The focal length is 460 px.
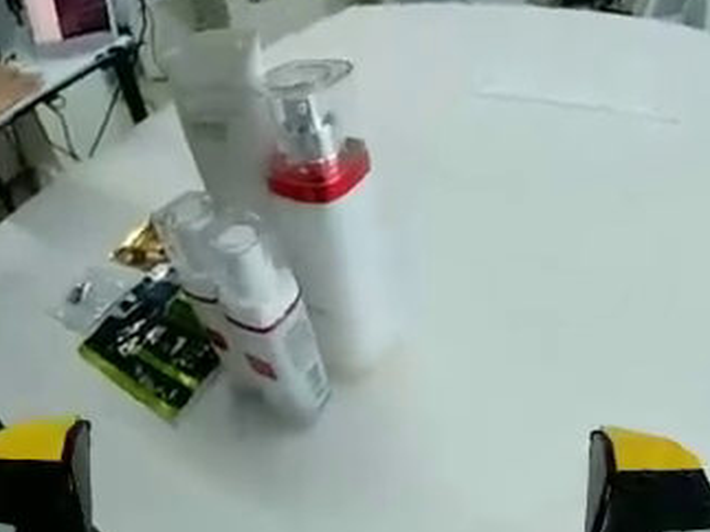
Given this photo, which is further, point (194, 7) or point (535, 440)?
point (194, 7)

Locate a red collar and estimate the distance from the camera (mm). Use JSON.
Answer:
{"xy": [322, 176], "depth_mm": 179}

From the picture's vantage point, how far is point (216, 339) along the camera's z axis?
0.226 meters

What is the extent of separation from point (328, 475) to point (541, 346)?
140 mm

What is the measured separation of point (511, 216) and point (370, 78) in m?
0.384

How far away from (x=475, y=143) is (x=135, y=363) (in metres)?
0.367

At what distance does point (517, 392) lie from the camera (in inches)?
9.25

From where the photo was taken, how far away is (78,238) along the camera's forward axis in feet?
1.365

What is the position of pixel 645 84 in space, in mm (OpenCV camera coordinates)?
(416, -241, 523)

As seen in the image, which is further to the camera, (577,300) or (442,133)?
(442,133)

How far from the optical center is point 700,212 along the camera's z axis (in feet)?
1.034

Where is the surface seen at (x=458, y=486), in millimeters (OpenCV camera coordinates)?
(50, 107, 202)

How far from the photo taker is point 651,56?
2.020ft

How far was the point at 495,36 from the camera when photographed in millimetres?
751

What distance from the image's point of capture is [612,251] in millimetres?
301

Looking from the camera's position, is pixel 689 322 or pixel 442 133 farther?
pixel 442 133

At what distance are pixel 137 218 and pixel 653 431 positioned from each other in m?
0.459

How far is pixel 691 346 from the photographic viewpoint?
0.229 meters
